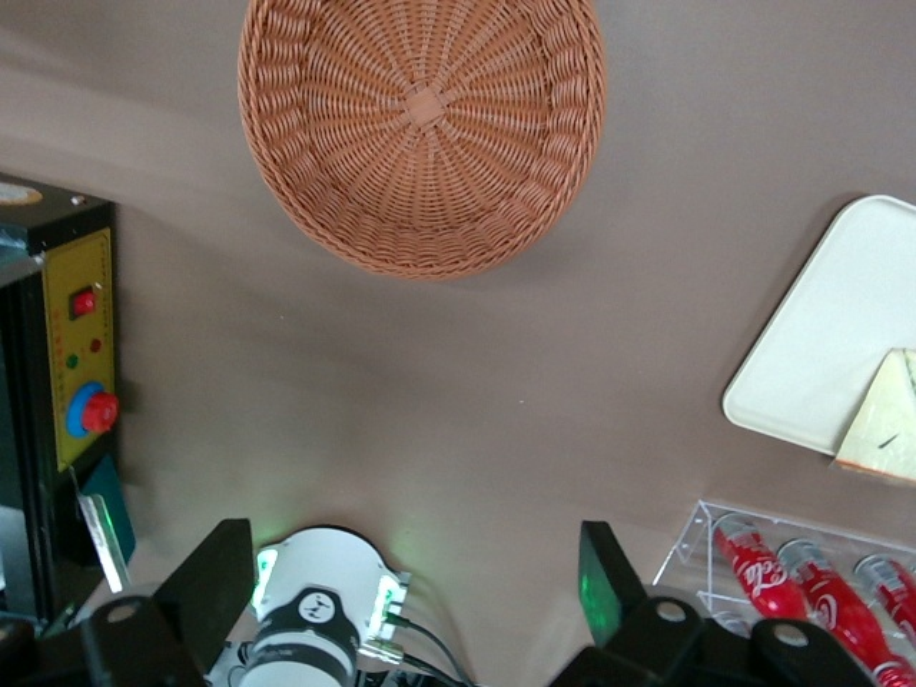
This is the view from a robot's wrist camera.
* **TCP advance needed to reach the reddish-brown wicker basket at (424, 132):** 36.2 cm.
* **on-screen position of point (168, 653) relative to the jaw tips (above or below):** Below.
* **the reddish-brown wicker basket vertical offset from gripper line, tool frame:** Up: 18.8 cm.
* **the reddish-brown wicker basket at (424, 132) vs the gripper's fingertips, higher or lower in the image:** Higher.
